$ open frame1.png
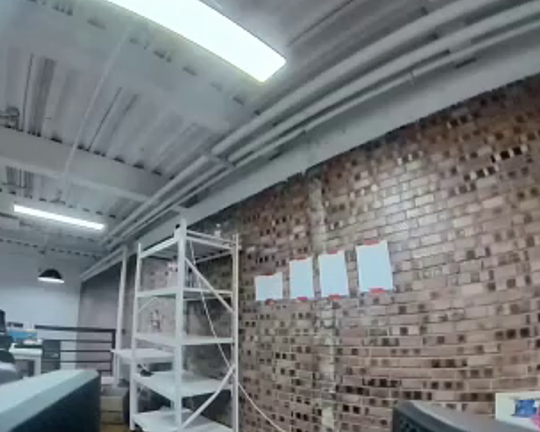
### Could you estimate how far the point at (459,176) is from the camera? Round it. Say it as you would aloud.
One hundred forty-one centimetres.

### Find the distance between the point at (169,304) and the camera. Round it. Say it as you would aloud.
Three hundred eight centimetres.

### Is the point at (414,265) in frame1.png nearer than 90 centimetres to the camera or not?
No.

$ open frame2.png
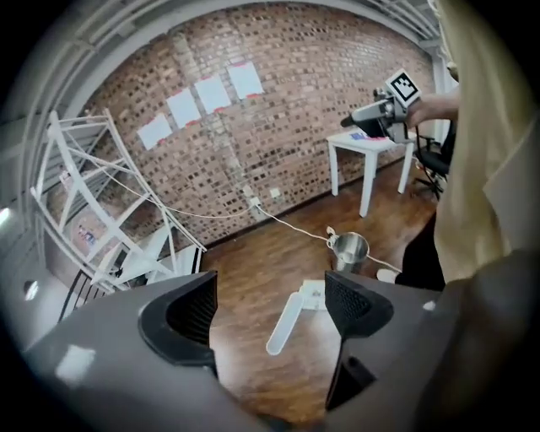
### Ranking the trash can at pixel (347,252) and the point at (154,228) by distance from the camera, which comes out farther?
The point at (154,228).

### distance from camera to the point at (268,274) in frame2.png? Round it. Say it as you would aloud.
One hundred eleven centimetres.

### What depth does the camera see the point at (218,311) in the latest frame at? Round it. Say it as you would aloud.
Ninety-three centimetres.

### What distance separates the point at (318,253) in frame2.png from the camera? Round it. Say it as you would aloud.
One hundred ten centimetres.

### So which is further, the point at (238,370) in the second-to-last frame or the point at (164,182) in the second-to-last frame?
The point at (164,182) in the second-to-last frame.

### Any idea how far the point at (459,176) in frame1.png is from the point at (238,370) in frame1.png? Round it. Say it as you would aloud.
Two hundred nineteen centimetres.

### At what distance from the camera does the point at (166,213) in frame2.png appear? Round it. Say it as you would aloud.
One hundred fourteen centimetres.

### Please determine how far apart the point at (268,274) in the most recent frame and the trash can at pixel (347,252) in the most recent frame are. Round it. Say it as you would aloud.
Seventy-one centimetres.

